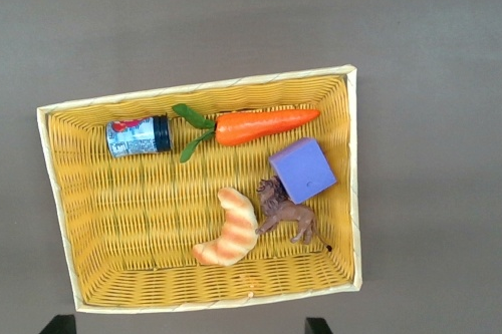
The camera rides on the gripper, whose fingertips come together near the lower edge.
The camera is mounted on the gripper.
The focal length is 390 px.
What is the projected distance from the fingertips to the yellow basket at pixel x=129, y=224 along the approach direction, in millimeters? Roughly is fine. 395 millimetres
Does the yellow basket at pixel x=129, y=224 lie on the left-hand or right-hand side of the gripper? left
